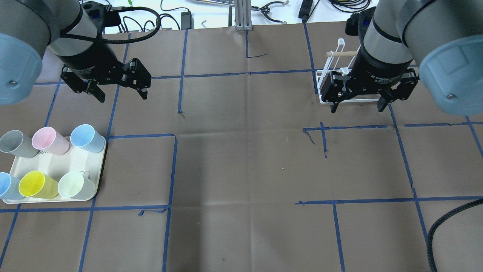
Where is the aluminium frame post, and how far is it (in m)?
(243, 20), 1.027 m
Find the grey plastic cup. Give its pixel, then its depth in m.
(13, 142), 0.860 m
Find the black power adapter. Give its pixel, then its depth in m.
(186, 20), 1.212 m
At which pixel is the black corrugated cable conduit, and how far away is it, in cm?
(431, 260), 69.9 cm
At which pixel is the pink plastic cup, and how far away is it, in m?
(46, 139), 0.862 m
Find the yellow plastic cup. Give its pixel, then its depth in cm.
(34, 184), 80.7 cm
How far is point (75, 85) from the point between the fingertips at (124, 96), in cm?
9.2
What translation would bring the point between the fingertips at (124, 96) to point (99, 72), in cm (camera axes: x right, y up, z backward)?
1.5, 2.1, 12.7
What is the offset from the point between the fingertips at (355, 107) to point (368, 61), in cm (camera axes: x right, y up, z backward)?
-4.4, 5.3, 14.7
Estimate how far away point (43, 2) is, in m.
0.30
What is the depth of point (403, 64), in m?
0.38
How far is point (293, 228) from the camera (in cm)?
75.0
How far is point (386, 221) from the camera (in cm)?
74.5
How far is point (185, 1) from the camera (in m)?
1.28
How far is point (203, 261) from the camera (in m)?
0.73
